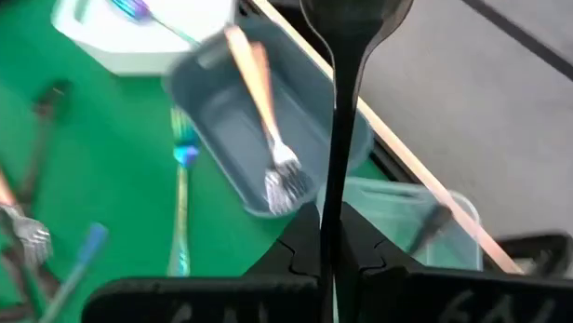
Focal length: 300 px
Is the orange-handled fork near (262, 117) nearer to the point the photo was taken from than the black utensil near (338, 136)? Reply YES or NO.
NO.
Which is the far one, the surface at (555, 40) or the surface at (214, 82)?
The surface at (555, 40).
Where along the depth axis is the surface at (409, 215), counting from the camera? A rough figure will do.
31 cm.
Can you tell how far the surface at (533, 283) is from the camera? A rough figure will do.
3 cm.
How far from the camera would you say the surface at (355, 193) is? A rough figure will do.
30 cm.
